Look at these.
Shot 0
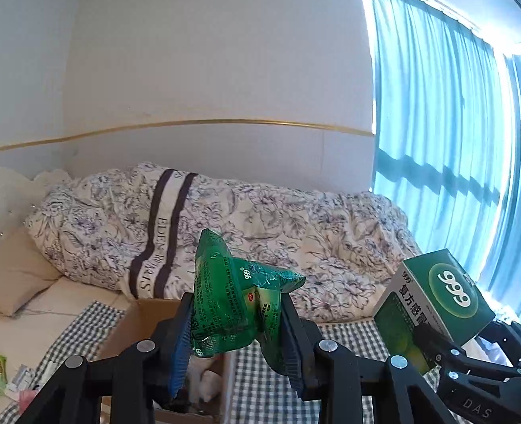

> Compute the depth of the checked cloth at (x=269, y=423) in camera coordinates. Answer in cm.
33.8 centimeters
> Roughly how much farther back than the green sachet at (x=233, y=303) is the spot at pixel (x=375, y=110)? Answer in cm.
120.5 centimeters
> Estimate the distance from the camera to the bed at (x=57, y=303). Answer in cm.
57.4 centimeters
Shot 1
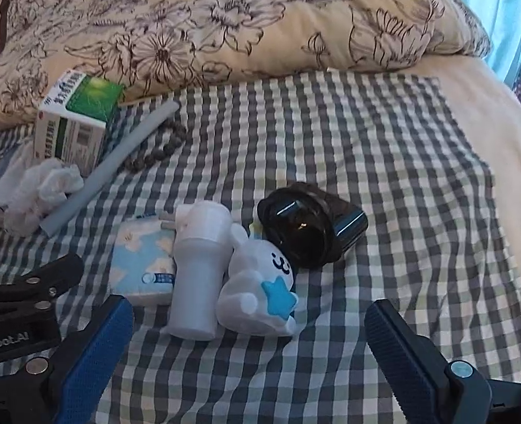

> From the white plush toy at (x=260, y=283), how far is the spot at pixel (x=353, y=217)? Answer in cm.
8.3 centimeters
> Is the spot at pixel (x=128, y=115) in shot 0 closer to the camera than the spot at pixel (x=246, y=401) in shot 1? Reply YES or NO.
NO
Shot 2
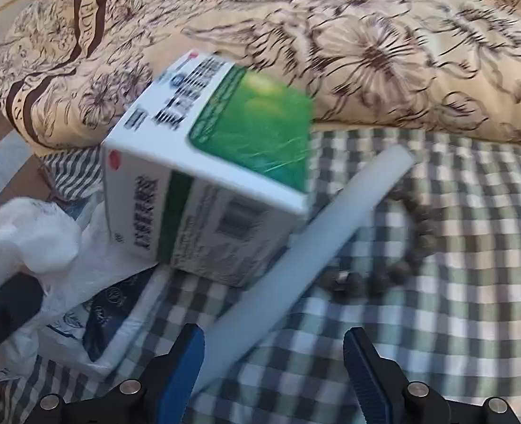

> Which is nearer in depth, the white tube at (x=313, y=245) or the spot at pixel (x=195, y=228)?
the spot at pixel (x=195, y=228)
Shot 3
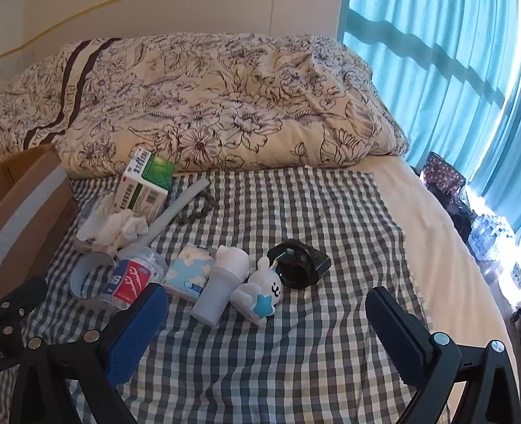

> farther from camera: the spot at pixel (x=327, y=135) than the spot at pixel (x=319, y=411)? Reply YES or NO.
YES
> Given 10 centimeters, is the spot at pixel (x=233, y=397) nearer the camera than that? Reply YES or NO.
NO
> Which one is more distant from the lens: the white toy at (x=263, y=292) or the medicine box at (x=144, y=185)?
the medicine box
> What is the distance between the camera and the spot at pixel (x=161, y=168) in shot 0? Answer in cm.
100.5 centimeters
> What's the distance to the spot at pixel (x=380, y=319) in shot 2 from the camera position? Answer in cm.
12.3 centimeters
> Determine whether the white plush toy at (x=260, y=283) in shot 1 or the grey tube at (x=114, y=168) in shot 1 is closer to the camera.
the white plush toy
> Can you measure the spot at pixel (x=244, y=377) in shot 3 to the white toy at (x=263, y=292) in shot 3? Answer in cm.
9.6 centimeters
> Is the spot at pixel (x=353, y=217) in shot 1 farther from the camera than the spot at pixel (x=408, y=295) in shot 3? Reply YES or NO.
NO
